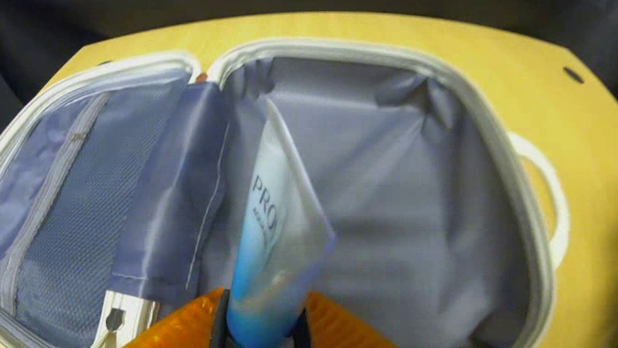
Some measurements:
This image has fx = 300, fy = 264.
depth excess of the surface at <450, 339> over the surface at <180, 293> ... 26mm.
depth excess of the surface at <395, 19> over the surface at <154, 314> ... 312mm.
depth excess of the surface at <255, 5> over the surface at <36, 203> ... 242mm.
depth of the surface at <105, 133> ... 185mm.
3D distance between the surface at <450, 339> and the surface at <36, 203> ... 309mm.
